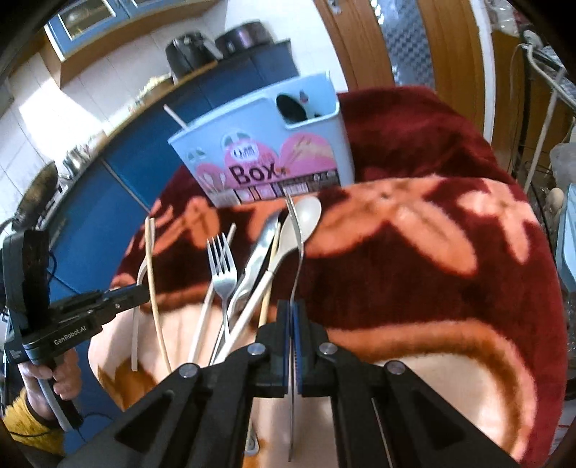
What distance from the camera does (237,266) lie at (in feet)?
0.64

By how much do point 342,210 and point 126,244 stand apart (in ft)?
2.34

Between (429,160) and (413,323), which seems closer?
(413,323)

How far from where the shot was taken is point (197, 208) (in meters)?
0.33

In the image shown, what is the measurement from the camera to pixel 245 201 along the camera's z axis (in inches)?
10.13

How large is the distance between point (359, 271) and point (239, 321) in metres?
0.09

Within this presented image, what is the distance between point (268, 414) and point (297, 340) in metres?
0.08

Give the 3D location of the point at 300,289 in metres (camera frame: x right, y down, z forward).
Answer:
(0.008, 0.029, 0.160)

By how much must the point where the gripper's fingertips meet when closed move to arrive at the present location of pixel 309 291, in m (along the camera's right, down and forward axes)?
(0.014, -0.007, 0.027)

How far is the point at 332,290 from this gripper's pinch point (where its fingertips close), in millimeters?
36

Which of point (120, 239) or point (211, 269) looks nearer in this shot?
point (211, 269)

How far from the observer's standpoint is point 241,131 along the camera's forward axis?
181 millimetres

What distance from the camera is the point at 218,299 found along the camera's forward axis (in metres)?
0.18

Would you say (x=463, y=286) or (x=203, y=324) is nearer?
(x=463, y=286)

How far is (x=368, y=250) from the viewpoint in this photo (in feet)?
0.51

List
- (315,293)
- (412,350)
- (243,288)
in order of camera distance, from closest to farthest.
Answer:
(412,350)
(315,293)
(243,288)

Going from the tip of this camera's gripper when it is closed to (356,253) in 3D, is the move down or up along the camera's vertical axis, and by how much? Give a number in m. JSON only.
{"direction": "up", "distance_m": 0.034}

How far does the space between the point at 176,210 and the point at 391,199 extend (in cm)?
35.0

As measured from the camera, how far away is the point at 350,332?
0.13 meters

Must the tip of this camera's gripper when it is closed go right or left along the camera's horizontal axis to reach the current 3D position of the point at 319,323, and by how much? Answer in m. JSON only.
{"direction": "right", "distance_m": 0.019}

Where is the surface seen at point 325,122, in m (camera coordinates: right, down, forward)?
(0.032, -0.109, 0.164)

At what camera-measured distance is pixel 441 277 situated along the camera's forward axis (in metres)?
0.12

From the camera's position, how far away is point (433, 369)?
0.304 ft

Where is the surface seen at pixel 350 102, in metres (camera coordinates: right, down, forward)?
(0.114, -0.272, 0.329)

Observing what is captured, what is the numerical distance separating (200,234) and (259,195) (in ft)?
0.28

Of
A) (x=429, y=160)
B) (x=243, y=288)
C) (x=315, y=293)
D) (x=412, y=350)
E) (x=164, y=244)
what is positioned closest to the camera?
(x=412, y=350)

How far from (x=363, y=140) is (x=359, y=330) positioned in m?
0.23
